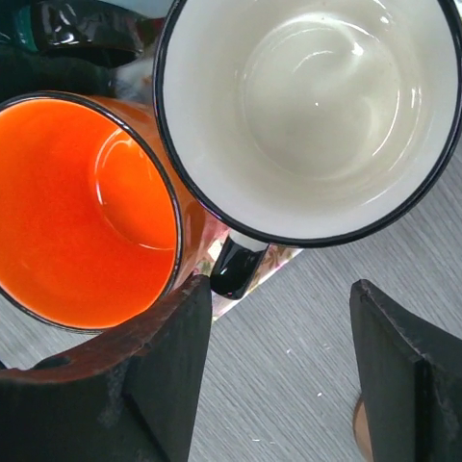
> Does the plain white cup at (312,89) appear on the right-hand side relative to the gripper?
yes
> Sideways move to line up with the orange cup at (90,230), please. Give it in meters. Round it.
Roughly 0.10 meters left.
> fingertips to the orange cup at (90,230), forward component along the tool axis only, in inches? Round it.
Estimated 2 inches.
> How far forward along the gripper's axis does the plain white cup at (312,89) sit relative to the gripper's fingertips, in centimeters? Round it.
4 centimeters forward.
